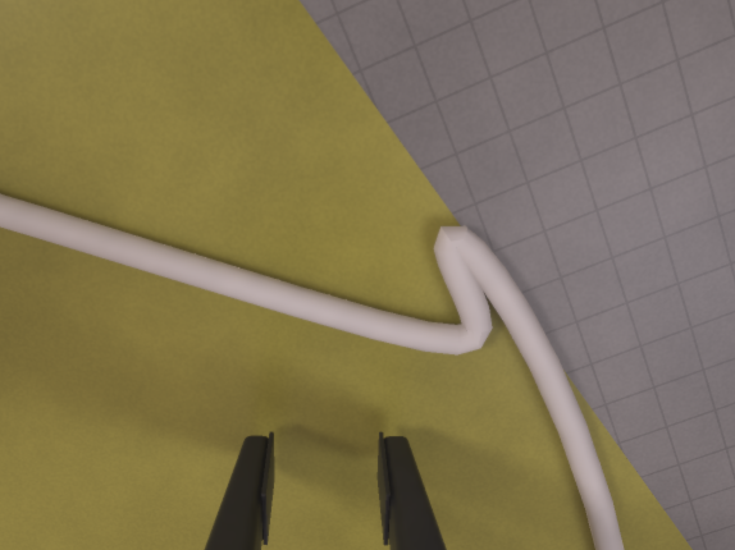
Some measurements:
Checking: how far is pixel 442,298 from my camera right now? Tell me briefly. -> The camera depth at pixel 442,298 is 15.5 centimetres.
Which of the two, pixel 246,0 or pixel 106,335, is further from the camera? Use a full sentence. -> In terms of distance to the camera, between pixel 246,0 and pixel 106,335 the larger belongs to pixel 106,335.
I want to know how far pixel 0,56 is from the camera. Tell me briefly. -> Pixel 0,56 lies at roughly 13.6 centimetres from the camera.
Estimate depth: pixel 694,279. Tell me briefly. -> From the lens, pixel 694,279 is about 15.6 centimetres away.
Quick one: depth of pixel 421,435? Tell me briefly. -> Pixel 421,435 appears at a camera distance of 16.7 centimetres.
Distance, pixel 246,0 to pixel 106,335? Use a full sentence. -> Pixel 106,335 lies at a distance from pixel 246,0 of about 7.5 centimetres.
